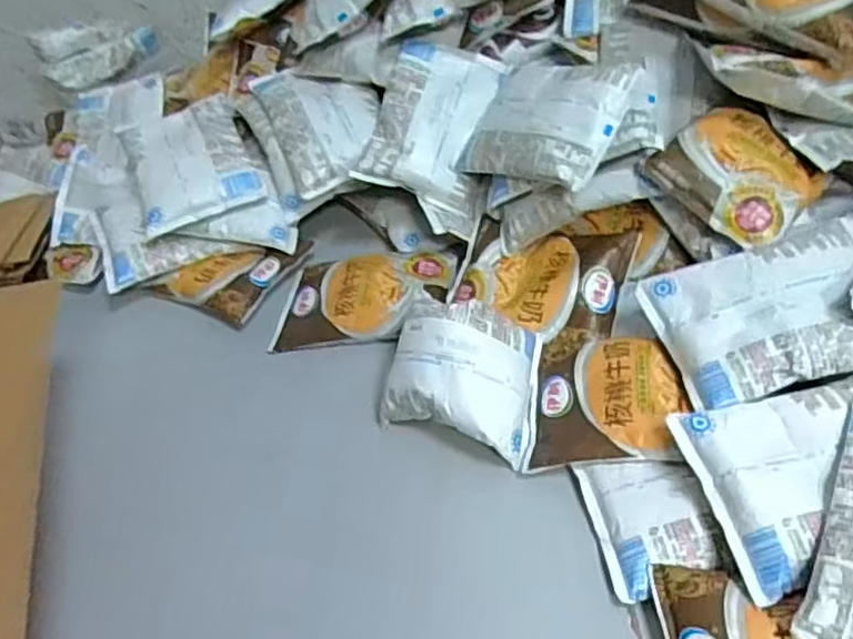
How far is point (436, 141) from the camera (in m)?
0.558
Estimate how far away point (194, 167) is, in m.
0.599
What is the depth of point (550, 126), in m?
0.505
